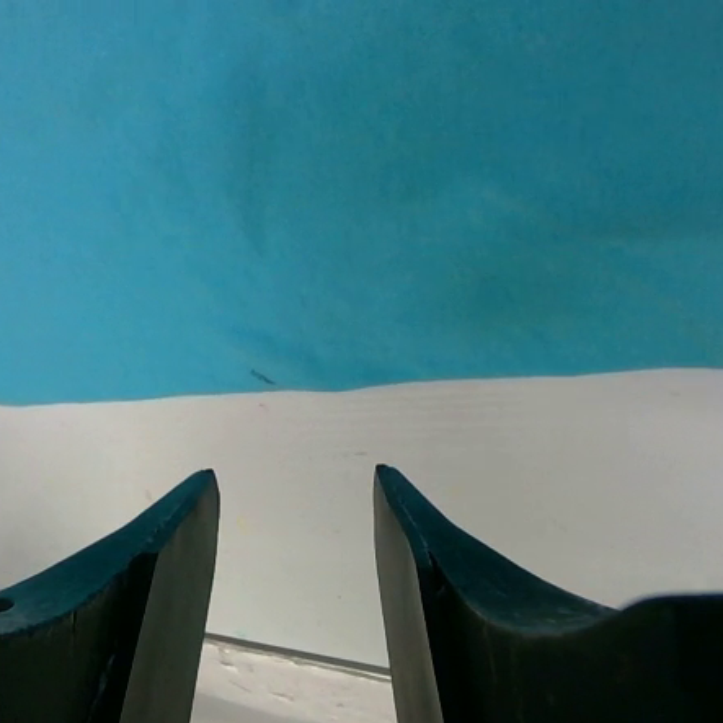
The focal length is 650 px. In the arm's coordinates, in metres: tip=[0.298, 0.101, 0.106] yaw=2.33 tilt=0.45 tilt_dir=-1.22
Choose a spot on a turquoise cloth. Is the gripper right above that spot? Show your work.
Turquoise cloth: at (95, 199)
Where the gripper would land: (400, 310)
Gap right in the image ≈ -0.110 m
Gap up in the image ≈ 0.020 m
Image right, in the arm's axes = (cos(yaw), sin(yaw)) = (cos(2.33), sin(2.33)) = (-0.688, 0.725)
Image up, in the arm's axes = (-sin(yaw), cos(yaw)) = (-0.725, -0.688)
Move = gap right × image right + gap up × image up = -0.110 × (-0.688, 0.725) + 0.020 × (-0.725, -0.688) = (0.061, -0.094) m
New position = tip + move = (0.298, 0.101) + (0.061, -0.094) = (0.359, 0.007) m
Distance to move = √(0.061² + (-0.094)²) = 0.112 m
Lined up (within 0.02 m)? 0.112 ≥ 0.02, so no
